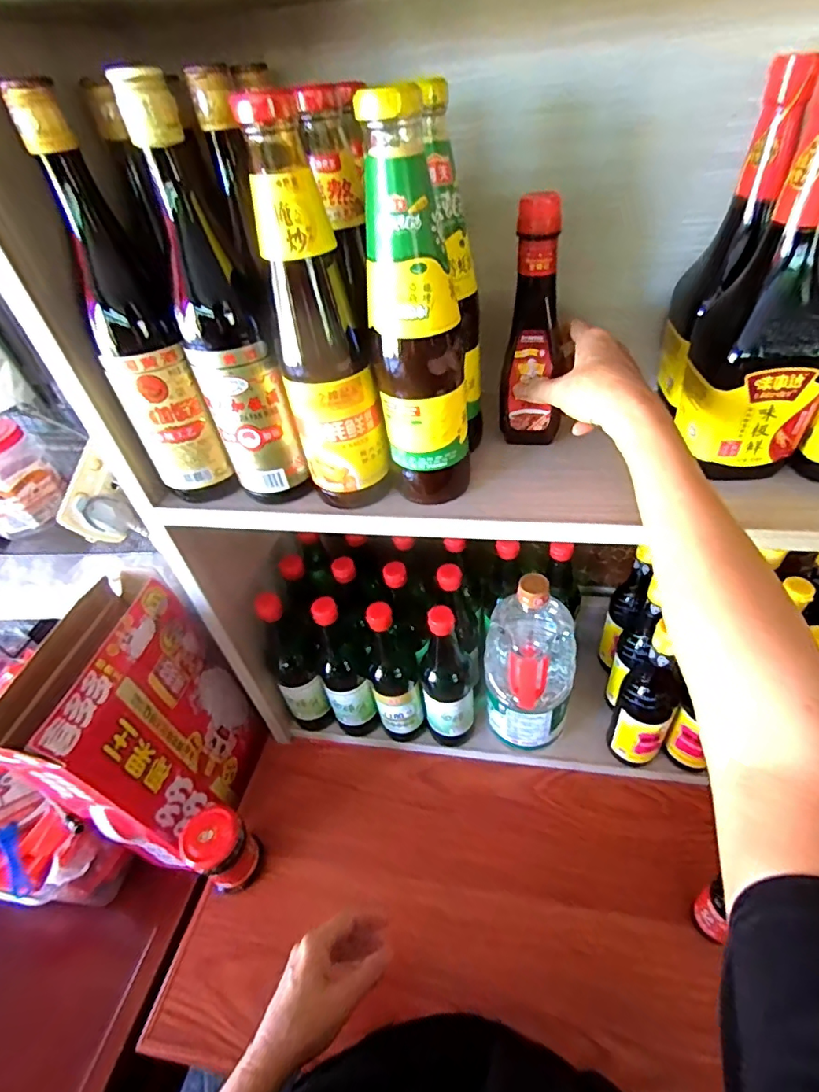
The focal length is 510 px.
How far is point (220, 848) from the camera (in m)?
0.58
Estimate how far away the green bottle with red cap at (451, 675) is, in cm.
66.8
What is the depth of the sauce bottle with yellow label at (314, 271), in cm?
37.1
